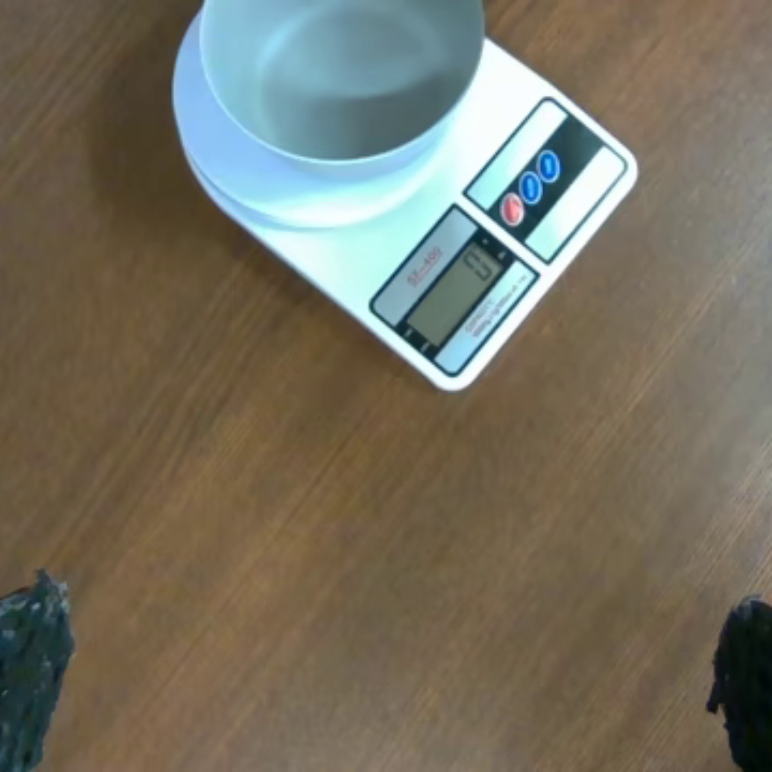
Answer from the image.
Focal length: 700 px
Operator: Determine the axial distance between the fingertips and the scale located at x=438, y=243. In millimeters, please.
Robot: 267mm
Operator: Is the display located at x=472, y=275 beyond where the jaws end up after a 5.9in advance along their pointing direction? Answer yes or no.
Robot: yes
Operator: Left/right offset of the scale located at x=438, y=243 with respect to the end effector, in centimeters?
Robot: 1.7cm right
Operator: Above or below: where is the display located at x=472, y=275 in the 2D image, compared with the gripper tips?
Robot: above
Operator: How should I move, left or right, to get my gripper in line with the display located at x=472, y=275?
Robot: right
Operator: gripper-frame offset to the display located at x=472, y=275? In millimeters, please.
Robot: 34mm right, 29mm down, 260mm forward
